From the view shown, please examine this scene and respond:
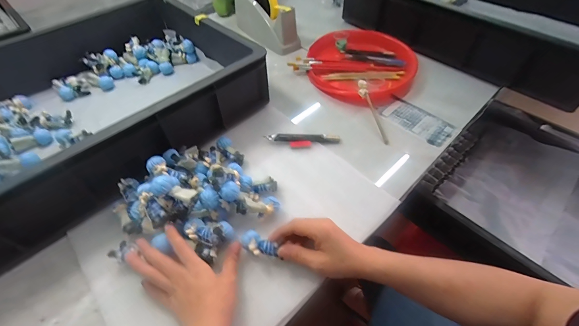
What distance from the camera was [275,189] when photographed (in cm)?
45.2

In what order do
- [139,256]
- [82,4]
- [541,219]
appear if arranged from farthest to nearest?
[82,4], [541,219], [139,256]

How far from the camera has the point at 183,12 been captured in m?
0.637

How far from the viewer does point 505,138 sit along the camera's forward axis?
793 mm

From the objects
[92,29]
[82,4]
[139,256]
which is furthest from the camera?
[82,4]

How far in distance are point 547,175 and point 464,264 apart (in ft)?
2.014

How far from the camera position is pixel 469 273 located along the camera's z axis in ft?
1.104

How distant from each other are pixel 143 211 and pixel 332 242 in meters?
0.261

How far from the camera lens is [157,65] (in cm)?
67.4

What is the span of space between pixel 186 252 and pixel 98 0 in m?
1.090

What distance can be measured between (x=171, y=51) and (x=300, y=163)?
0.452m

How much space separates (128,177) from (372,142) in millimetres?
428

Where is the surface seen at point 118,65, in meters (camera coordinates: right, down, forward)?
(-0.409, -0.234, 0.674)

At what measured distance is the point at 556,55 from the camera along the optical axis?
0.563 metres

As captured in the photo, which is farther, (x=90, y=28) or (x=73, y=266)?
(x=90, y=28)

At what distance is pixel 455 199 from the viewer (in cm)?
70.0

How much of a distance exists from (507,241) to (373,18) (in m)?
0.646

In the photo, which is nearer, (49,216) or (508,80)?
(49,216)

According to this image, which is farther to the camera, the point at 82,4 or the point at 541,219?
the point at 82,4

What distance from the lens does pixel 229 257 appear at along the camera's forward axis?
37.0 centimetres

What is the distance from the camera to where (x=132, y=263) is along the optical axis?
347mm

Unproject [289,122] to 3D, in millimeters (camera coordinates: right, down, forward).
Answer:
(0, -80, 562)

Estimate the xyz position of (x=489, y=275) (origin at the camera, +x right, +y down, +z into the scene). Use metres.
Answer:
(0.234, 0.132, 0.330)
